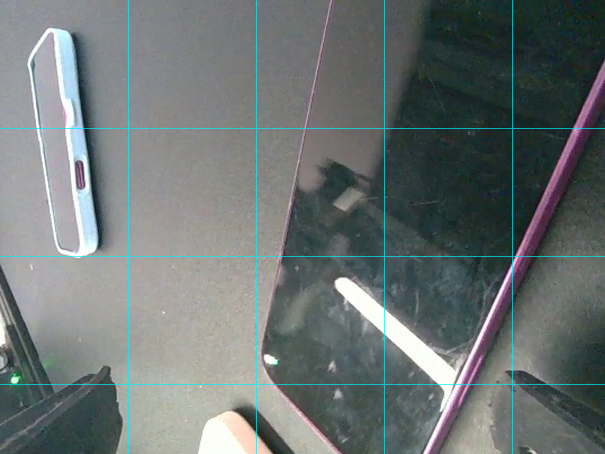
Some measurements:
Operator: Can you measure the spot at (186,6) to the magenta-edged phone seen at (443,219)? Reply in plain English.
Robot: approx 15.1 cm
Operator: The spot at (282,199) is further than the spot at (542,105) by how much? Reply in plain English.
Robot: About 7.1 cm further away.
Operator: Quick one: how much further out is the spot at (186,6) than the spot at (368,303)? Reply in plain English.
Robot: The spot at (186,6) sits 6.4 cm further back.
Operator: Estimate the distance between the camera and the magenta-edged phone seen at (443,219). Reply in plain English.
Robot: The camera is 10.7 cm from the magenta-edged phone seen at (443,219).
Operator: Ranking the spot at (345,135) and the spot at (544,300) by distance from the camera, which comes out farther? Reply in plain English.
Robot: The spot at (345,135) sits farther back.
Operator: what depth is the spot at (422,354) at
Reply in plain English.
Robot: 11.5 cm or so.
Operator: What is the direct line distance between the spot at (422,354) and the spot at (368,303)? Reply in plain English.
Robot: It comes to 2.1 cm.
